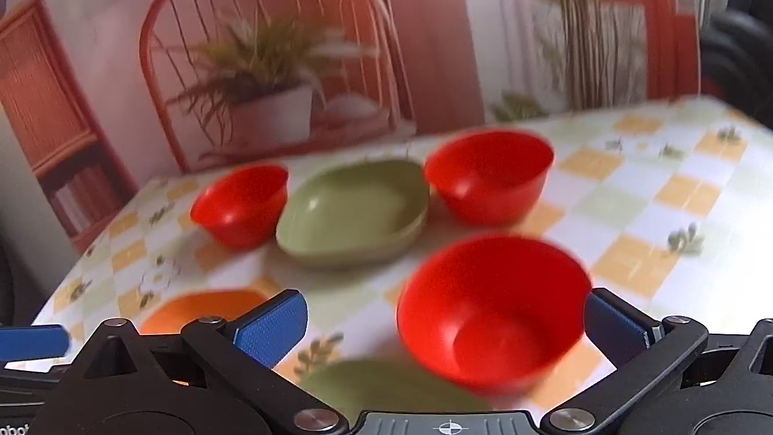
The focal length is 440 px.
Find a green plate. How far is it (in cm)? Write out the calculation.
Pixel: (363, 213)
Endpoints: (276, 229), (428, 200)
Span in the image = sqrt((428 - 276)**2 + (229 - 200)**2) = 155 px
True span ~ 15.4 cm
Distance = focal length * true span / span in the image = 440 * 15.4 / 155 = 43.7 cm
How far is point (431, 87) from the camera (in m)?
0.69
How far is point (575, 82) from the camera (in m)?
0.69
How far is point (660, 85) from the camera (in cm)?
68.3
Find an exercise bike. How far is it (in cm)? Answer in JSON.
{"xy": [763, 63], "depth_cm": 59.0}
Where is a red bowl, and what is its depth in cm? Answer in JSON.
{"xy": [489, 176], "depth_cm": 45.5}
